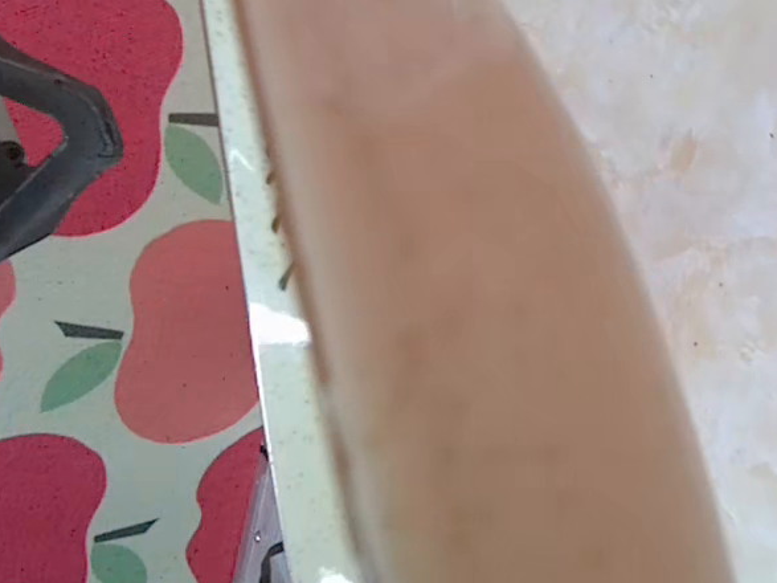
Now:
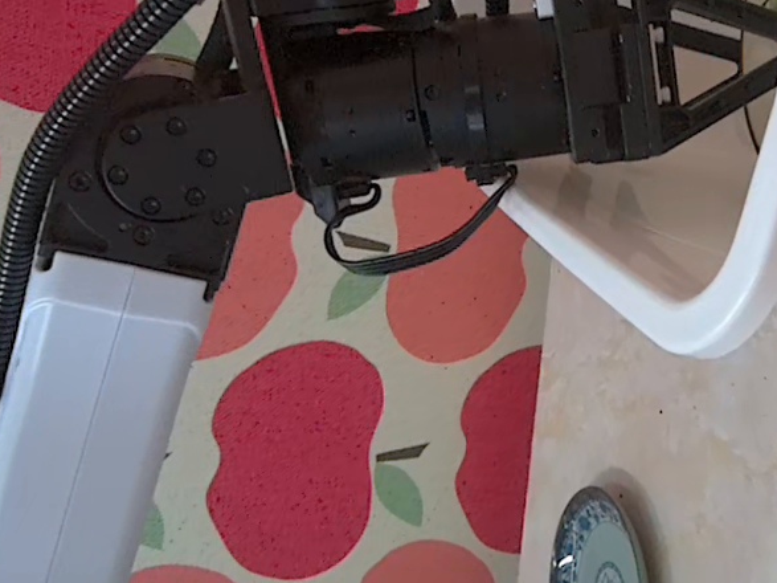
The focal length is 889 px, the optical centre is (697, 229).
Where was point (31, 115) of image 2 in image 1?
out of view
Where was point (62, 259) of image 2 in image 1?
moved
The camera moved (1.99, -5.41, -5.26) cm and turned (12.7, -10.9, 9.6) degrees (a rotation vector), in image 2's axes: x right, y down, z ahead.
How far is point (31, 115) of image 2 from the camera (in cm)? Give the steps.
Match in image 1: out of view, so can't triangulate
Depth by eye ≈ 64.1 cm
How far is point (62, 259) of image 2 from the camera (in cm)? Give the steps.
Match in image 1: it moved, so can't triangulate
Depth by eye ≈ 29.4 cm
